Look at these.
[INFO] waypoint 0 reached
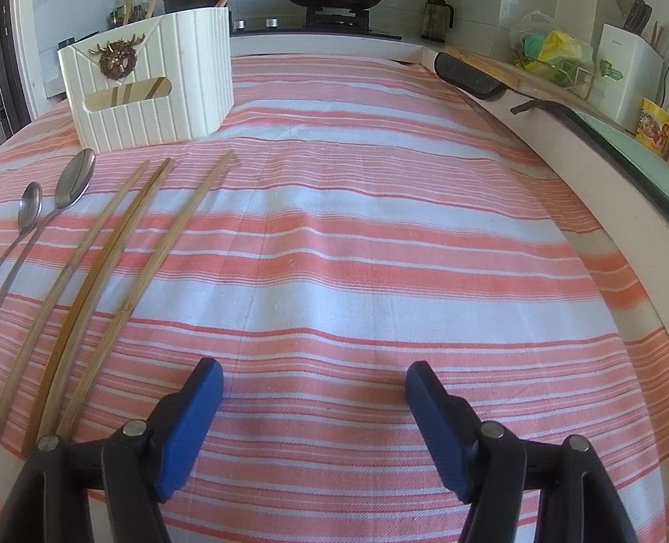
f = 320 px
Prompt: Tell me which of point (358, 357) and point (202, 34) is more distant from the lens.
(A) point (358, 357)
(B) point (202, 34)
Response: B

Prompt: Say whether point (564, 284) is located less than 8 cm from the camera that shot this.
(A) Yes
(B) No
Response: B

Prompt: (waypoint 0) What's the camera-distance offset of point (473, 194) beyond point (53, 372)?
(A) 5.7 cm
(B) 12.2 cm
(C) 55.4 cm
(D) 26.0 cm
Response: B

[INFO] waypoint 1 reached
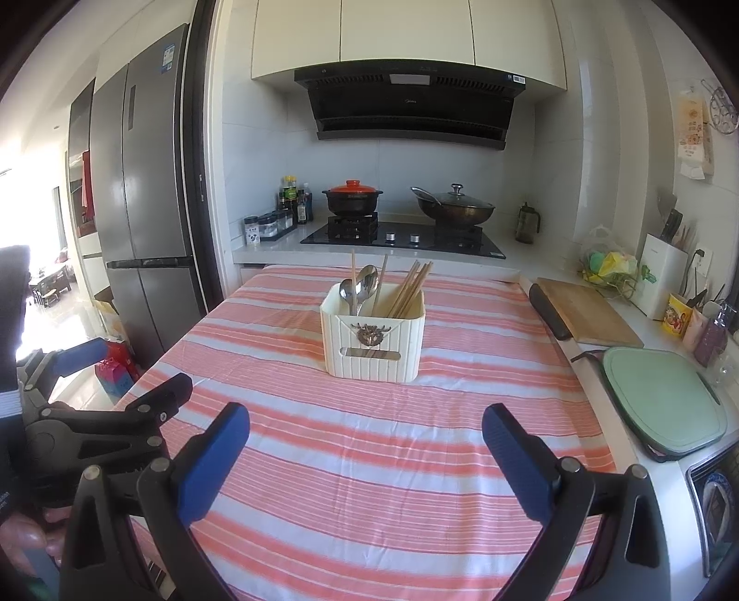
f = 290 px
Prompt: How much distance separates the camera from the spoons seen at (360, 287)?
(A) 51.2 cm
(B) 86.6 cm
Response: A

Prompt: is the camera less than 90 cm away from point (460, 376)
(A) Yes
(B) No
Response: A

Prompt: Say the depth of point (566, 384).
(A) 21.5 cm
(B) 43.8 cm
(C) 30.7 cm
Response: B

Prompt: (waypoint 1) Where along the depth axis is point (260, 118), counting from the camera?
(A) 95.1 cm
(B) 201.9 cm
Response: A

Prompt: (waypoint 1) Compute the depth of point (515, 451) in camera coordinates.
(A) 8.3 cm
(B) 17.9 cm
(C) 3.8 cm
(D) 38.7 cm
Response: A

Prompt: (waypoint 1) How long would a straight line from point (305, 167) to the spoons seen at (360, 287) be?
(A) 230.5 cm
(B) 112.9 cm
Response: B

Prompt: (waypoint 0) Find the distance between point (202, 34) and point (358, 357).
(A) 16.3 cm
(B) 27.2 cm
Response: B

